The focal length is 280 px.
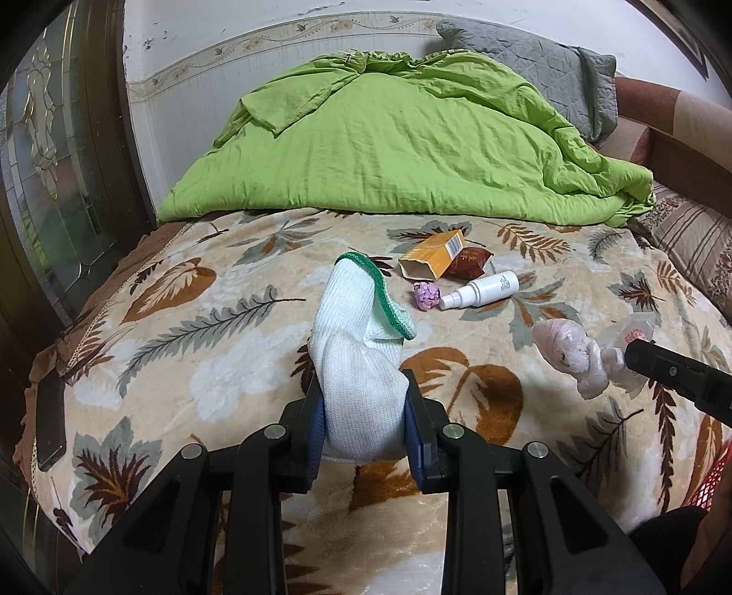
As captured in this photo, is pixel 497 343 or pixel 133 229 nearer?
pixel 497 343

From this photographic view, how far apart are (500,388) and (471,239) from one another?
0.924 feet

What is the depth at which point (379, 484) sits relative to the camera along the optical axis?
15.5cm

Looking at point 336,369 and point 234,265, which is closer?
point 336,369

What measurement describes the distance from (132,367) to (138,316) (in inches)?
4.07

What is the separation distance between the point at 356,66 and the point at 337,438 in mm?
771

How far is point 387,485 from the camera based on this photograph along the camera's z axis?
0.154 m

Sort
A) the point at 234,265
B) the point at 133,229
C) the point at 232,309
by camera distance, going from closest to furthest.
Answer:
the point at 232,309 < the point at 234,265 < the point at 133,229

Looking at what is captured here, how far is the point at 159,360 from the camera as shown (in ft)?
0.793

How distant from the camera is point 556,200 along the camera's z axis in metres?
0.481

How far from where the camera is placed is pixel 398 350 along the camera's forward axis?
0.143 meters

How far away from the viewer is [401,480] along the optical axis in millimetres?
156

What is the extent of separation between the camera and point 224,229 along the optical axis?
19.47 inches

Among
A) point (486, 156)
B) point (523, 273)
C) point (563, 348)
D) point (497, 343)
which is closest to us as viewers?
point (563, 348)

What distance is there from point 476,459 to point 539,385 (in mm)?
188

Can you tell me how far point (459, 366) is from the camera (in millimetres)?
234

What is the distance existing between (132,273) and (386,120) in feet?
2.000

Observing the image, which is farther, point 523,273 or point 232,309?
point 523,273

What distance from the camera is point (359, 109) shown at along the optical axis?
51.3 cm

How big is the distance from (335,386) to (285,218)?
456 mm

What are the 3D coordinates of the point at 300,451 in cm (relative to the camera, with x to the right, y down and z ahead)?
(-1.9, 4.2, 7.3)

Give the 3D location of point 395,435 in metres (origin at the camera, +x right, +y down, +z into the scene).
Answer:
(0.011, 0.047, 0.094)

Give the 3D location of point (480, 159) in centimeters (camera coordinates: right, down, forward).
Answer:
(25.6, -32.2, 52.4)
